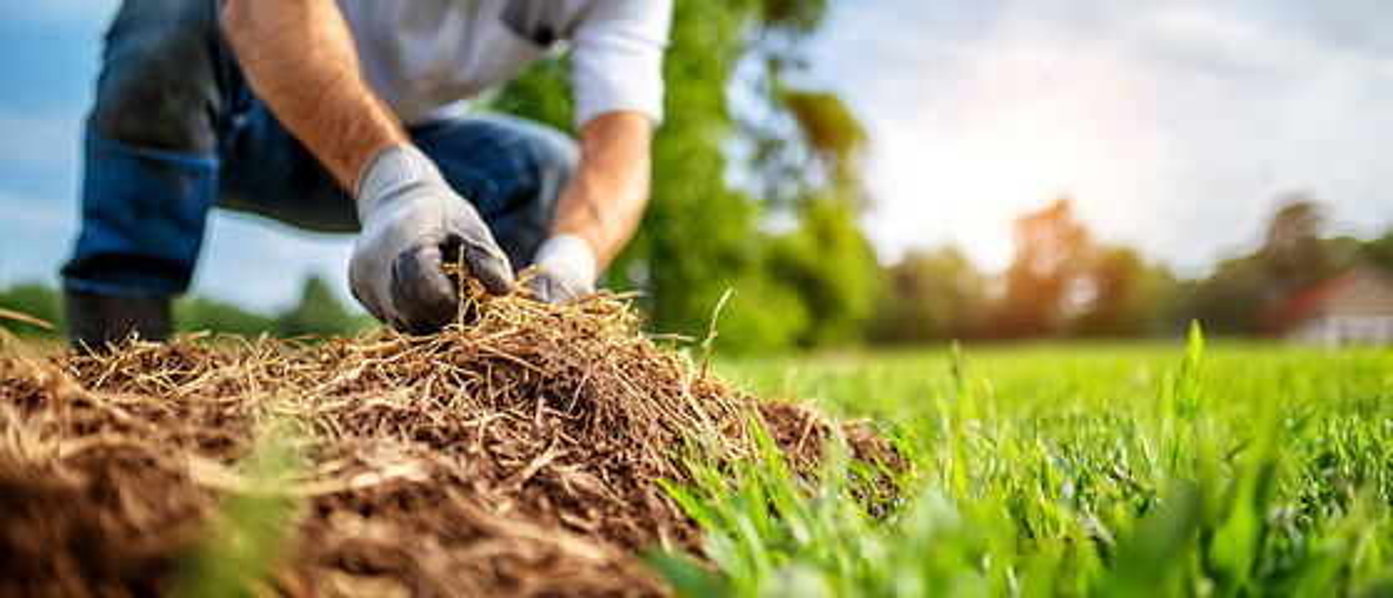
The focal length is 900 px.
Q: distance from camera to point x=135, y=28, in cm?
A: Approximately 111.5cm
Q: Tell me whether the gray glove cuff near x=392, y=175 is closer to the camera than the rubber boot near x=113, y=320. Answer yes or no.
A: Yes
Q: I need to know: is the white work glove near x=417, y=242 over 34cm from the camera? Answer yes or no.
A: Yes
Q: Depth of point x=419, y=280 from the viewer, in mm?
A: Approximately 746mm
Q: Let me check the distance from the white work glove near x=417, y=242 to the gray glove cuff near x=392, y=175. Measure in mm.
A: Approximately 152mm
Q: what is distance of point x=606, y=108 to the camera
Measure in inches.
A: Approximately 48.8in
